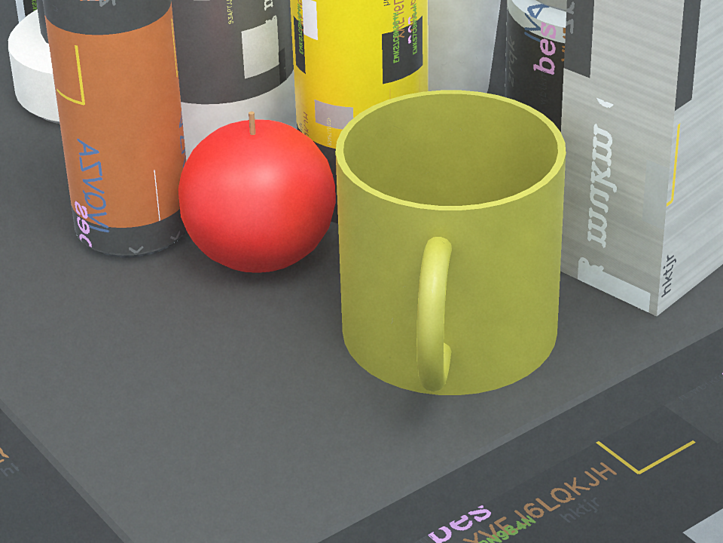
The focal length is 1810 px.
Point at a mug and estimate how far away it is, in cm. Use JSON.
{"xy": [450, 245], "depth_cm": 67.9}
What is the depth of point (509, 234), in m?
0.684
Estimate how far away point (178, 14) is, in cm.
81.2
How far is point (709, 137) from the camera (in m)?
0.734
